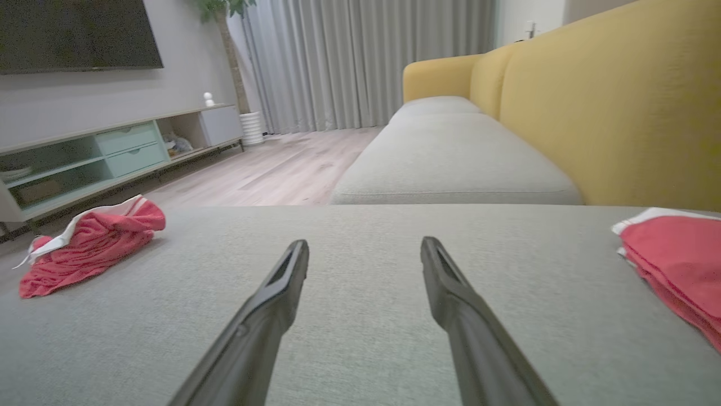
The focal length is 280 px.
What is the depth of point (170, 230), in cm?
45.6
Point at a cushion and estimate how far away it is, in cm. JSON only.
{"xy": [441, 158], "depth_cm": 69.5}
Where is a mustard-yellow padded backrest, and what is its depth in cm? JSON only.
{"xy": [612, 97], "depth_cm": 50.4}
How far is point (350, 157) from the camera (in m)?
2.329
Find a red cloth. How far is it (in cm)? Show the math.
Position in the image: (111, 235)
Edge pixels: (74, 227), (102, 272)
Size in the image = √((102 − 74)² + (272 − 227)²) = 53 px
Physical size ≈ 6.7 cm
Depth = focal length × physical size ÷ size in the image = 280 × 6.7 ÷ 53 = 35.4 cm
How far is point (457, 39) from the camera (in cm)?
302.4
